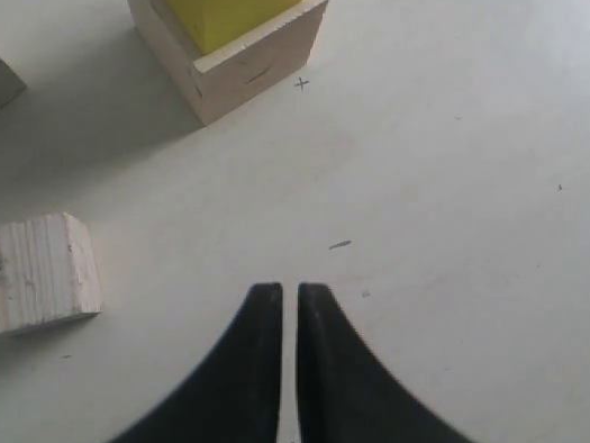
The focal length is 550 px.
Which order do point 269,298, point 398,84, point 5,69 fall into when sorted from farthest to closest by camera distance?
point 398,84, point 5,69, point 269,298

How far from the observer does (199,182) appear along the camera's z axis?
1.086ft

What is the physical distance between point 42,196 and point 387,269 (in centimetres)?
20.6

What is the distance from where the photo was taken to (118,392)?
12.14 inches

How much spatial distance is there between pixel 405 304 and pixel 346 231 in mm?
55

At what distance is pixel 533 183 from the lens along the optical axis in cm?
36.1

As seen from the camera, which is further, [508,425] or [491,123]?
[491,123]

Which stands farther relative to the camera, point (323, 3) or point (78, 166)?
point (78, 166)

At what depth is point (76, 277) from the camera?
0.879 ft

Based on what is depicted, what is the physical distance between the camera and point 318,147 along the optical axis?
34.5 cm

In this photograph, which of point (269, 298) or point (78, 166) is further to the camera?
point (78, 166)

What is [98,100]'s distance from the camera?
330mm

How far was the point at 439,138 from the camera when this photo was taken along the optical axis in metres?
0.36

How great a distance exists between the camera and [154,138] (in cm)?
33.1

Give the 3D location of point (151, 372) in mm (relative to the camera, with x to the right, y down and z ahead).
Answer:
(-79, 82, 312)

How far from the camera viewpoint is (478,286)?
1.132 ft

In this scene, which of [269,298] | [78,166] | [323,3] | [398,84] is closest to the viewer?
[269,298]

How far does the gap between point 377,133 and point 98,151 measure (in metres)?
0.17

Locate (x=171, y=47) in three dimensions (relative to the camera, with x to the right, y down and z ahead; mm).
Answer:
(-64, -89, 279)

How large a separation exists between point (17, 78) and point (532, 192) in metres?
0.32

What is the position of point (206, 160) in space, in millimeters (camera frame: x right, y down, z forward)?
(-54, -37, 334)

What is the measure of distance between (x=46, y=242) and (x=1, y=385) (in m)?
0.09

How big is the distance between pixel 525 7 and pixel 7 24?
0.34 m
